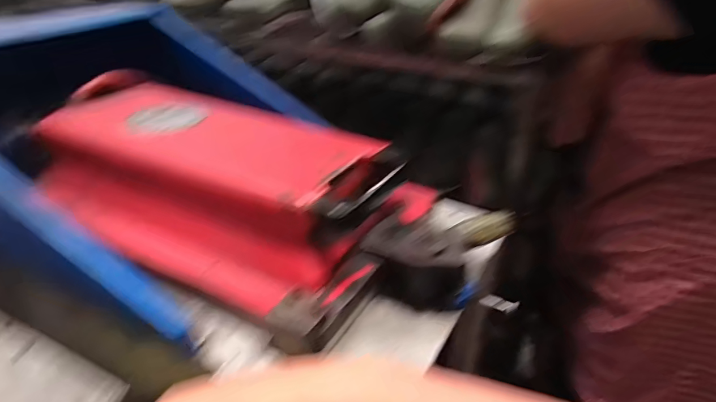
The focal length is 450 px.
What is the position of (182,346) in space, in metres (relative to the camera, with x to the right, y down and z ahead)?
(-0.167, 0.140, 0.437)

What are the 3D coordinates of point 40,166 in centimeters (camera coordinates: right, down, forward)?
(-41.4, -4.4, 62.8)

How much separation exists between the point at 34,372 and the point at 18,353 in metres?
0.036

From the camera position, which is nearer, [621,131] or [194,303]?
[194,303]

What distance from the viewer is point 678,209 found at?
55.4cm

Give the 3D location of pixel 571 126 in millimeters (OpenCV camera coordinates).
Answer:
(317, -110, 640)

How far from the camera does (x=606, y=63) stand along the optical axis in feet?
1.966

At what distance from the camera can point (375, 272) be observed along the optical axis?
48.1 centimetres

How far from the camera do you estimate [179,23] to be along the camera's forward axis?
2.617 ft

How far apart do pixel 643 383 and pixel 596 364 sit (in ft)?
0.236

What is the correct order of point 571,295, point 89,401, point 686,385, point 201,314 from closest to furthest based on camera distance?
point 89,401
point 201,314
point 686,385
point 571,295

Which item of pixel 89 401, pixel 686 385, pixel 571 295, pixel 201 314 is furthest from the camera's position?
pixel 571 295

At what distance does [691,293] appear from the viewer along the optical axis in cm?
54.2

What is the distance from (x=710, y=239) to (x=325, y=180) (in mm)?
479

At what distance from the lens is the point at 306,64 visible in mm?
1129

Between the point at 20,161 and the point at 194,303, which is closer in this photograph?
the point at 194,303

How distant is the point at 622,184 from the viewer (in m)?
0.620

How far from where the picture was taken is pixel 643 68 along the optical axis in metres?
0.537

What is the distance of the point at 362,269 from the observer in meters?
0.473

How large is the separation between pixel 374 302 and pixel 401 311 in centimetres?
3.2

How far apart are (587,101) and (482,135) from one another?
19.3cm

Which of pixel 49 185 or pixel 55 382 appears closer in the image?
pixel 55 382

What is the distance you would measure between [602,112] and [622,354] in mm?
362
